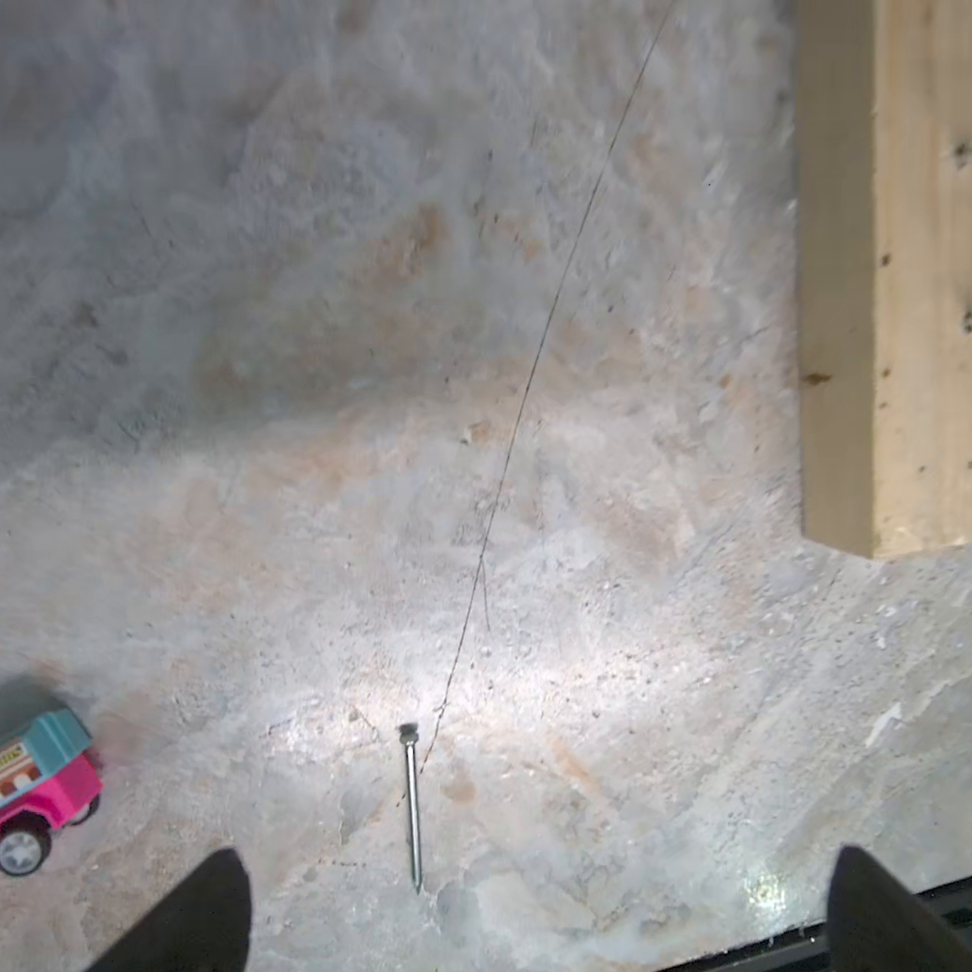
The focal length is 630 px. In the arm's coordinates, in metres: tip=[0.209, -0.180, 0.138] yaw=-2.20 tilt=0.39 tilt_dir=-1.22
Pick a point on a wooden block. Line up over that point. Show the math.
Wooden block: pixel (938, 26)
Spot straight below the gripper: (450, 610)
Gap right in the image ≈ 0.146 m
Gap up in the image ≈ 0.171 m
Image right, in the arm's axes = (cos(yaw), sin(yaw)) = (cos(-2.20), sin(-2.20)) = (-0.589, -0.808)
Image up, in the arm's axes = (-sin(yaw), cos(yaw)) = (0.808, -0.589)
Move = gap right * image right + gap up * image up = 0.146 * (-0.589, -0.808) + 0.171 * (0.808, -0.589) = (0.052, -0.219) m
Target = tip + move = (0.209, -0.180) + (0.052, -0.219) = (0.261, -0.399) m
Distance to move = sqrt(0.052^2 + (-0.219)^2) = 0.225 m
Lined up before moving (within 0.02 m)? 0.225 >= 0.02, so no
